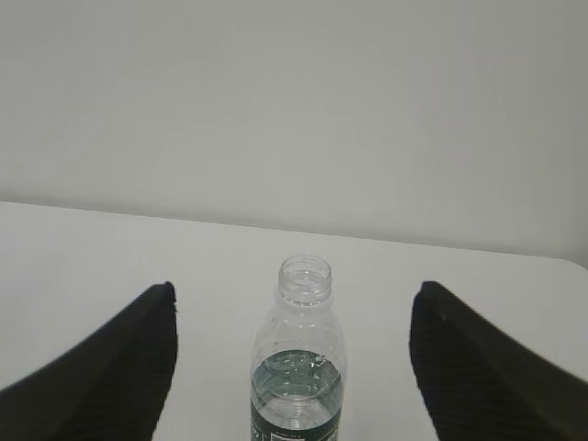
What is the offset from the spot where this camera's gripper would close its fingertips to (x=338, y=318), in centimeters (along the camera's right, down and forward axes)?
(4.4, 9.1, 34.1)

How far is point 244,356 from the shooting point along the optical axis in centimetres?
41.1

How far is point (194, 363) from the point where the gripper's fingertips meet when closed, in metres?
0.315

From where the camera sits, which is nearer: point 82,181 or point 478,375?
point 478,375

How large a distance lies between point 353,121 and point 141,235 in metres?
0.302

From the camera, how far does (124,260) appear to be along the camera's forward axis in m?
0.526

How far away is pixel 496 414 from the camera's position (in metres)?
0.074

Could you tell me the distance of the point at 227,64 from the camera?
1.672ft

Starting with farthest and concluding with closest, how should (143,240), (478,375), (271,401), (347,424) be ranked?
(143,240) > (347,424) > (271,401) > (478,375)

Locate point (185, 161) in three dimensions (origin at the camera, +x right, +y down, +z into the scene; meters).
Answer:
(-0.143, -0.056, 0.581)

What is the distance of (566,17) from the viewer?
452 mm

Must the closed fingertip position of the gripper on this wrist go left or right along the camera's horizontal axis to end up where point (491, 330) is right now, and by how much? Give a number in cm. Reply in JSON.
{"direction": "right", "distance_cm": 3.9}

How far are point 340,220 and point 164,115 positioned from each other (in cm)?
26.1

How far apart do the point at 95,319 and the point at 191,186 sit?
0.217 metres

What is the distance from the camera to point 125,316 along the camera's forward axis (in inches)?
3.82

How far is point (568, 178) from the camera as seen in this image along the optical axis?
54.7 cm

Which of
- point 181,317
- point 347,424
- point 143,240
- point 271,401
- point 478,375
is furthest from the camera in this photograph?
point 143,240

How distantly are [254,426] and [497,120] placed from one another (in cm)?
41.7

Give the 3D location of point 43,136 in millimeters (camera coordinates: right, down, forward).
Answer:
(-322, -87, 580)

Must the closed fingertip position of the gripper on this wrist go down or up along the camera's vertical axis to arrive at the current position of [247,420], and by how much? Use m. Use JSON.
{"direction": "down", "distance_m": 0.143}

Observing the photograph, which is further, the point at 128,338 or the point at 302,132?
the point at 302,132

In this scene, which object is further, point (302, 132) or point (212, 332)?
point (302, 132)

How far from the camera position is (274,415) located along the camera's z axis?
266 millimetres

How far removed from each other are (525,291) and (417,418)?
238mm

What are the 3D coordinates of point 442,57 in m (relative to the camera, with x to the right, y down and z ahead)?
(0.156, -0.157, 0.485)

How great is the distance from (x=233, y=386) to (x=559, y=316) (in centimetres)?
35.0

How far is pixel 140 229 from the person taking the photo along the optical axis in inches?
23.16
